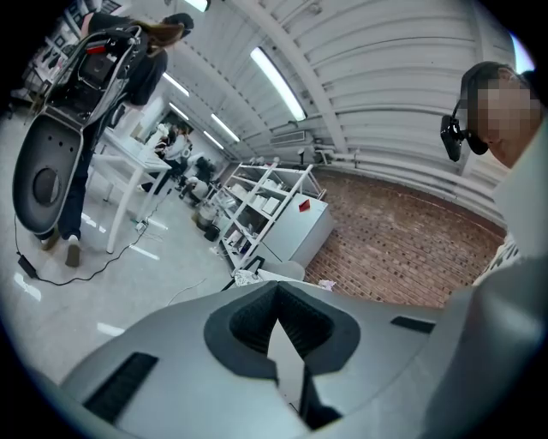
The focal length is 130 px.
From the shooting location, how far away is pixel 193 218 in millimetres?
2544

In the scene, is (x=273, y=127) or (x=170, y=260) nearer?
(x=170, y=260)

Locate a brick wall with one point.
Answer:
[403, 256]

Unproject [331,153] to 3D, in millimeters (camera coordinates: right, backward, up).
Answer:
(985, -2059, 1162)

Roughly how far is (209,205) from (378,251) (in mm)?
3125

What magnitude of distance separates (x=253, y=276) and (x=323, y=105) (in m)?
2.406

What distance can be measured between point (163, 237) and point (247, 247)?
1.314 meters

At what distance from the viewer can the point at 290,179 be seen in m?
2.324

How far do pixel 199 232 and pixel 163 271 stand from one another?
1.421m

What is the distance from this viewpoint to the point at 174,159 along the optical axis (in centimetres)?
196.5

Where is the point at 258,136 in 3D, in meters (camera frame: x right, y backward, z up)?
(-0.575, -3.679, 2.581)

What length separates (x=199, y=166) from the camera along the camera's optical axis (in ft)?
17.270

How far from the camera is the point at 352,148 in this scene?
2.036 metres

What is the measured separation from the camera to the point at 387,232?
1.381 metres

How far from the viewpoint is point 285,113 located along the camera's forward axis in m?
2.254

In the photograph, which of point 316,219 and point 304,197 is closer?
point 316,219

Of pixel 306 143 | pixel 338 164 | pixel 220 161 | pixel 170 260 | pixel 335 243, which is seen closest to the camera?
pixel 170 260

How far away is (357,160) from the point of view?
176.9 cm
